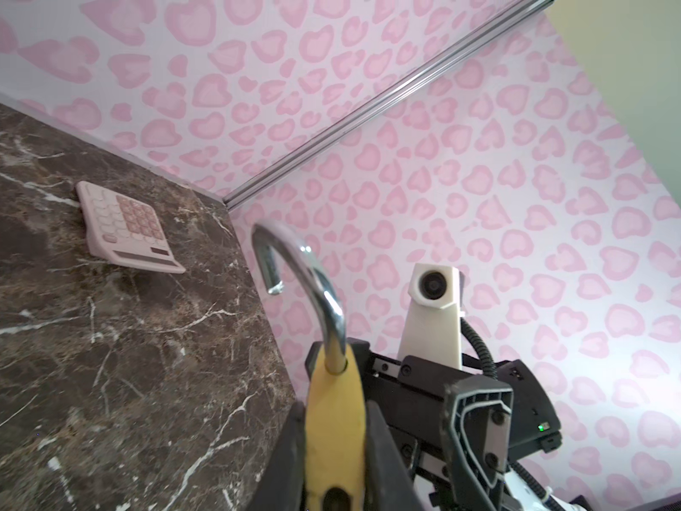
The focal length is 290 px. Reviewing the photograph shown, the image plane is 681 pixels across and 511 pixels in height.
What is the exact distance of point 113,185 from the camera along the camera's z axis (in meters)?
0.45

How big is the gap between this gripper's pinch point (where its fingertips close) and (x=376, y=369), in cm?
14.5

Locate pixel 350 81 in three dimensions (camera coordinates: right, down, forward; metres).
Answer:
(0.021, -0.378, 0.667)

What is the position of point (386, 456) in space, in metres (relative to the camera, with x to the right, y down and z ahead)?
(0.011, 0.045, 0.069)

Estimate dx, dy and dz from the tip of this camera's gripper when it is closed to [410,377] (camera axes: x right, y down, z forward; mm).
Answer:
(54, 32, 115)

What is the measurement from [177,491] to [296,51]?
663 millimetres

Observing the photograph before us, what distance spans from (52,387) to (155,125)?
43.3 centimetres

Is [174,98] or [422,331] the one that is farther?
[174,98]

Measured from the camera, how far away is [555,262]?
2.205ft

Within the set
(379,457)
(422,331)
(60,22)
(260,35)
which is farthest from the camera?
(260,35)

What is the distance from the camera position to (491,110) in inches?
28.26

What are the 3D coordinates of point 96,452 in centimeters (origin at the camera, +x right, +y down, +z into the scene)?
(-24.9, 18.8, 28.4)

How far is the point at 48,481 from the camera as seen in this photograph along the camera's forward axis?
24.4 cm

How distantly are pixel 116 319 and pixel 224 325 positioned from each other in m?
0.21

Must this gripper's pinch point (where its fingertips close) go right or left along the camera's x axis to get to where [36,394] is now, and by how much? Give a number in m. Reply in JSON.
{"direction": "left", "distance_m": 0.284}

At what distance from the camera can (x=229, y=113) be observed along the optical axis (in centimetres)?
57.9

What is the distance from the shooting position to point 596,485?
61.9 centimetres

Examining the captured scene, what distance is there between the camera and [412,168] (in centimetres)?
75.0

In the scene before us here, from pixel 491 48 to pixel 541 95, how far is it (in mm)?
165

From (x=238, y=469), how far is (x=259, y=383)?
0.16 metres

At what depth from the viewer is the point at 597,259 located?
0.66 metres

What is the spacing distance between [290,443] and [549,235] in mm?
788

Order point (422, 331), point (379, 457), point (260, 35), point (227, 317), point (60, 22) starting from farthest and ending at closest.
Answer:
1. point (227, 317)
2. point (260, 35)
3. point (60, 22)
4. point (422, 331)
5. point (379, 457)

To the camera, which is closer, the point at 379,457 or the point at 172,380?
the point at 379,457

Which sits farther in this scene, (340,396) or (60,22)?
(60,22)

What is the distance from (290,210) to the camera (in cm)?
82.0

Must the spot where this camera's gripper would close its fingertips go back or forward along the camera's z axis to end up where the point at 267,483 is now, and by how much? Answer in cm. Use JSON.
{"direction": "back", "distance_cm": 3.2}
